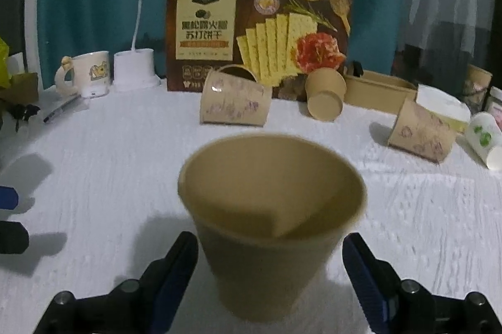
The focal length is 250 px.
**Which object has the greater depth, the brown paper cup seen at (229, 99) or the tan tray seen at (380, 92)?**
The tan tray, it's more distant.

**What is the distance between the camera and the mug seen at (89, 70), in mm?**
It's 409 millimetres away.

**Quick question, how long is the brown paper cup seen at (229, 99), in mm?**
My estimate is 86 millimetres.

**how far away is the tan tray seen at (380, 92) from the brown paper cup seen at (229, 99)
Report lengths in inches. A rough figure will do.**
Best guess: 11 inches.

